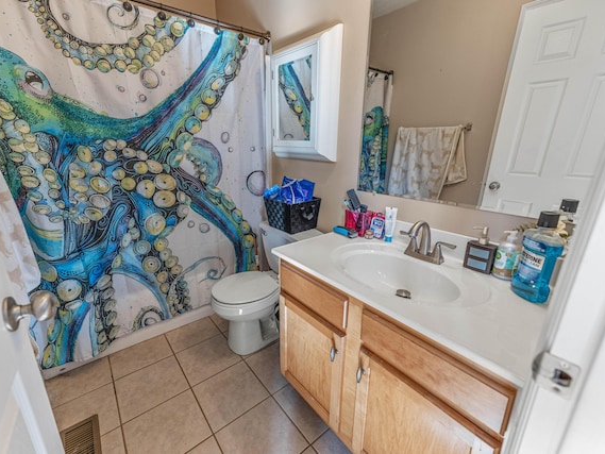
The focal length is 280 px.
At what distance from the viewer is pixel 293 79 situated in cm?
153

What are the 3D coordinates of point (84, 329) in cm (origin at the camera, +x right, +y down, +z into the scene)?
(-120, 56, 152)

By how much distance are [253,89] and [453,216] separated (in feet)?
4.72

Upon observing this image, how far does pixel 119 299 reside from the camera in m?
1.64

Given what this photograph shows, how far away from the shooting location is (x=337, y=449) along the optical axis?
1180mm

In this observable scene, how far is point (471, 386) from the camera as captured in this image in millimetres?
637

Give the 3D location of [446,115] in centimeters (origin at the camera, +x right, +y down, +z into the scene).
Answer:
(54, -42, 104)

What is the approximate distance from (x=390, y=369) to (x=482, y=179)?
0.73 meters

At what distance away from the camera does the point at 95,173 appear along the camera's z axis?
141 cm

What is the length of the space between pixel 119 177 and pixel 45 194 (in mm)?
313

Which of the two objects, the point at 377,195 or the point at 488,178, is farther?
the point at 377,195

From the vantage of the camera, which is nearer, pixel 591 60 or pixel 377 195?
pixel 591 60

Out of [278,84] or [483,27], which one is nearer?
[483,27]

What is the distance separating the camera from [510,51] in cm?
87

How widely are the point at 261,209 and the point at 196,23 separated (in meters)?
1.16

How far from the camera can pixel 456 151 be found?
1.04 m

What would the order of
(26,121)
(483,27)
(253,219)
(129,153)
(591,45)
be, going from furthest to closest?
(253,219) → (129,153) → (26,121) → (483,27) → (591,45)

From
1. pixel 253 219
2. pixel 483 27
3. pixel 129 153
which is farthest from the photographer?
pixel 253 219

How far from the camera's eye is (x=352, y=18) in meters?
1.25

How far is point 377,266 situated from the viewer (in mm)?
1181

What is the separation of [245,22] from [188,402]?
235cm

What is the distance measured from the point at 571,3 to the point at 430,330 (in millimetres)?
990

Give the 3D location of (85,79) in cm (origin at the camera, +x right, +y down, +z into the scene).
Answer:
(-104, -71, 132)
